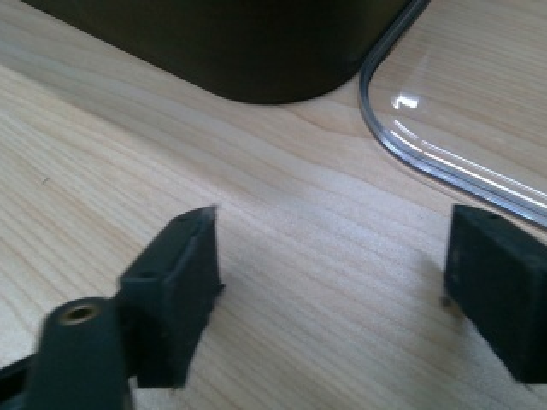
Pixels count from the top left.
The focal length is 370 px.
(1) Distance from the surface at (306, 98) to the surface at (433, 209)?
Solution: 61 millimeters
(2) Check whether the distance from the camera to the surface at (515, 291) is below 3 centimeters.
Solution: No
